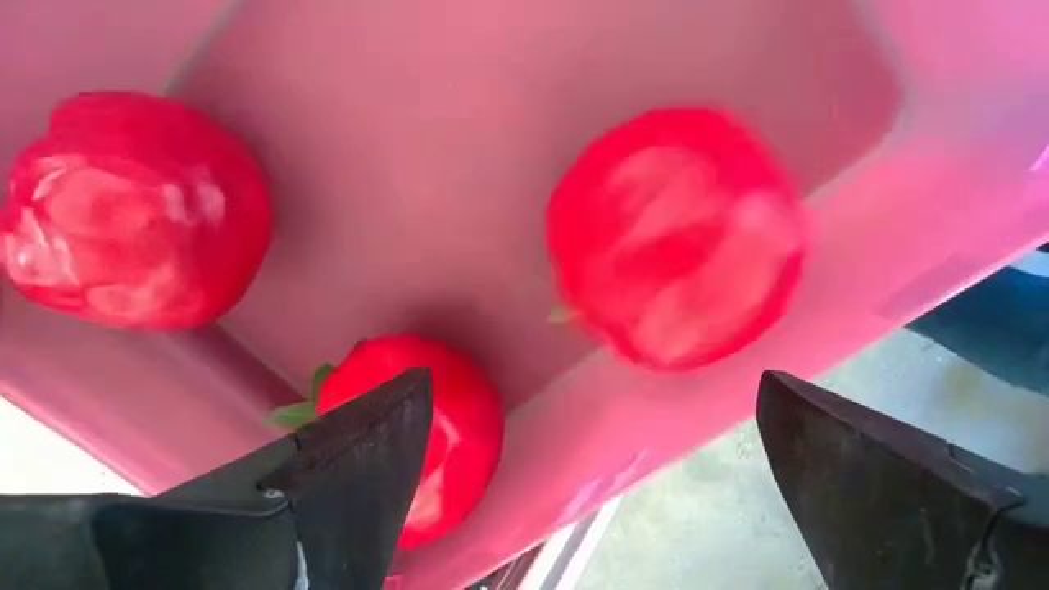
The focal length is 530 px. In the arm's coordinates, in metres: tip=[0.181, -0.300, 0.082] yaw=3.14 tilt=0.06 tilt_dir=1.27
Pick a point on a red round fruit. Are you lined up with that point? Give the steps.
Red round fruit: pixel (464, 448)
Spot straight below the gripper: (568, 299)
Error right in the image ~ -0.034 m
Error up in the image ~ -0.055 m
Image right, in the arm's axes = (cos(yaw), sin(yaw)) = (cos(3.14), sin(3.14)) = (-1.000, 0.002)
Image up, in the arm's axes = (-sin(yaw), cos(yaw)) = (-0.002, -1.000)
Move = error right * image right + error up * image up = -0.034 * (-1.000, 0.002) + (-0.055) * (-0.002, -1.000) = (0.034, 0.055) m
New position = tip + move = (0.181, -0.300) + (0.034, 0.055) = (0.215, -0.245) m
Length of the move = sqrt(0.034**2 + 0.055**2) = 0.065 m
Lined up (within 0.02 m)? 0.065 >= 0.02, so no
